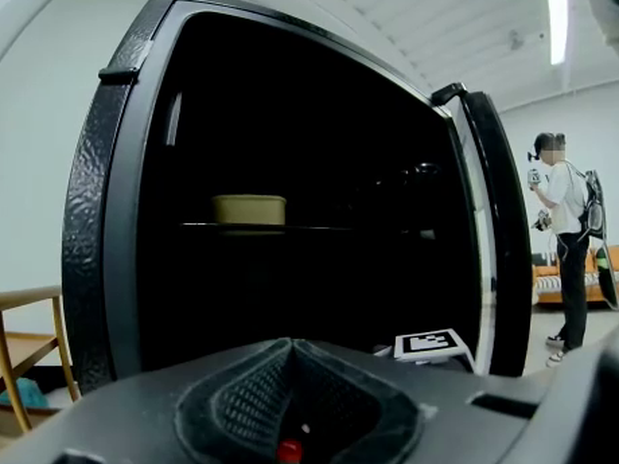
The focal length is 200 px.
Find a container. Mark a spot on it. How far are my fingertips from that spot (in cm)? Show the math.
Where the fingertips would meet: at (305, 332), depth ≈ 11.0 cm
Container: at (249, 209), depth ≈ 24.3 cm
Ahead = object depth - fingertip depth = 24.3 - 11.0 = 13.3 cm
Right of the fingertips ≈ -5.9 cm
Down from the fingertips ≈ -9.0 cm
Straight-line distance = √(ahead² + right² + down²) = √(13.3² + (-5.9)² + (-9.0)²) = 17.1 cm
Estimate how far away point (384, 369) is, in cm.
6.5
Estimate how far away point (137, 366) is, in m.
0.068
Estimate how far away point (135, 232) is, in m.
0.074
